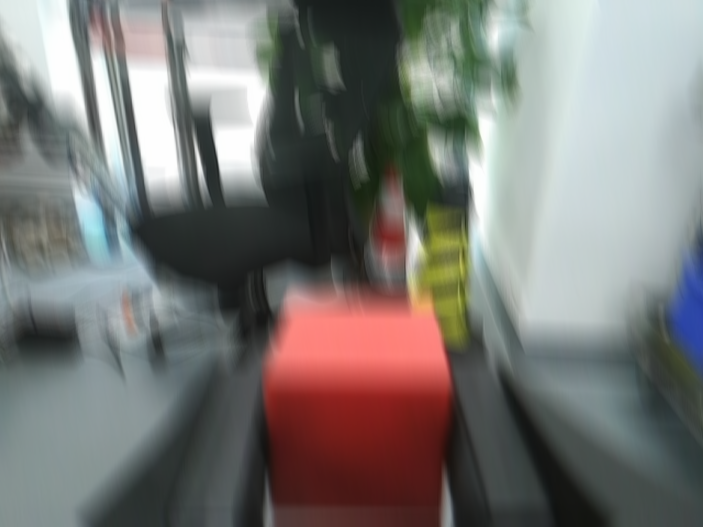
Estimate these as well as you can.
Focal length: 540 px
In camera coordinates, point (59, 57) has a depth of 7 ft.
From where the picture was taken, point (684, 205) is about 4 ft away.
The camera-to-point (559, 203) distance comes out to 5 ft.
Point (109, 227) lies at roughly 7 ft from the camera.
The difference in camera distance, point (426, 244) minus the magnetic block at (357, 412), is 5 ft.
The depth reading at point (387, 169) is 5 ft.
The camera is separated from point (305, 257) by 4 ft.
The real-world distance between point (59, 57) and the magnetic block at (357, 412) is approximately 8 ft.
